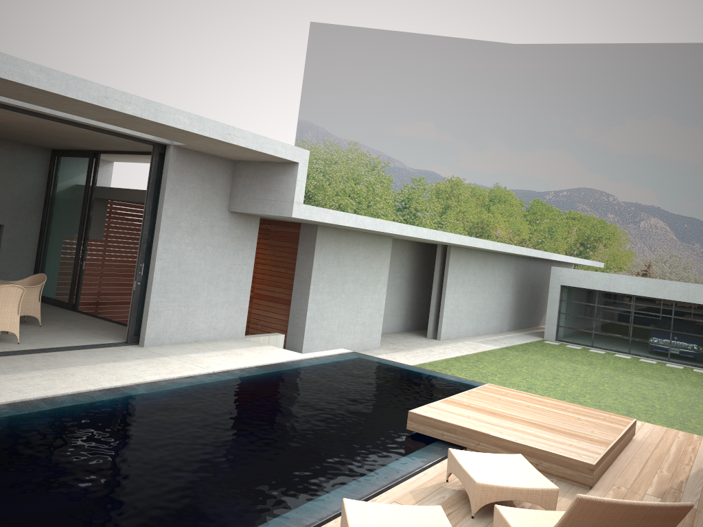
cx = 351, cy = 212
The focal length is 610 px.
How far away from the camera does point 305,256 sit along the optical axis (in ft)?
43.6

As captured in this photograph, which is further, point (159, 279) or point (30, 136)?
point (30, 136)

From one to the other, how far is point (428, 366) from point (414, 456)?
831cm

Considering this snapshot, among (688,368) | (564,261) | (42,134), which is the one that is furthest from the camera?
(564,261)

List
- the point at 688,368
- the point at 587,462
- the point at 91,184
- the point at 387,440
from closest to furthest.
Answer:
the point at 587,462
the point at 387,440
the point at 91,184
the point at 688,368

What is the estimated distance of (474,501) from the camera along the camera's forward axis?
4788mm

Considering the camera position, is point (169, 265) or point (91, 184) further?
point (91, 184)

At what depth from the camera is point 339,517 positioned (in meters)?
4.52

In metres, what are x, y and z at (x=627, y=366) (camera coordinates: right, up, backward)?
(8.50, -4.72, -18.67)

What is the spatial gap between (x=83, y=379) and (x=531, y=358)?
44.4 ft

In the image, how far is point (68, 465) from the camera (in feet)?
16.0

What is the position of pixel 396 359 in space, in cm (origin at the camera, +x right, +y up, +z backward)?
(108, -353, -1461)

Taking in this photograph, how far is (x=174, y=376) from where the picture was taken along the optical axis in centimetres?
807

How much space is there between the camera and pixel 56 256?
496 inches

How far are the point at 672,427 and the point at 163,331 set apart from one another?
930 cm

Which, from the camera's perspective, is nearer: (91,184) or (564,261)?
(91,184)

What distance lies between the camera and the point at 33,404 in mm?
6269

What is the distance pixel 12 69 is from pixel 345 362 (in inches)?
266

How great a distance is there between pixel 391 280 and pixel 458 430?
41.1 feet

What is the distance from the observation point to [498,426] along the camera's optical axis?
6.66 m

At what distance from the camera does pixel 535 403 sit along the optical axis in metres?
7.97

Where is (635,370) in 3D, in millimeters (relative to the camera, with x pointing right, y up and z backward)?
(8352, -4659, -17849)

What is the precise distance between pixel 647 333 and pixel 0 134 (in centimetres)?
2039
